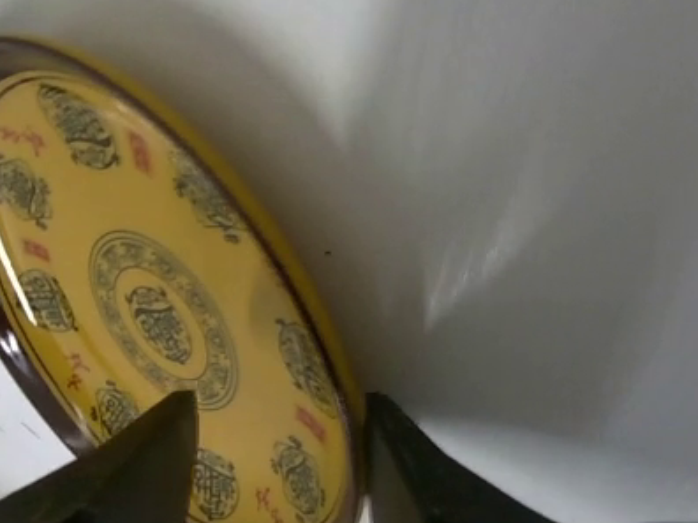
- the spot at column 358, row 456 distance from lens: 14.4 cm
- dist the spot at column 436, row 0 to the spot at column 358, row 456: 8.9 cm
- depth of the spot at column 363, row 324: 14.3 cm
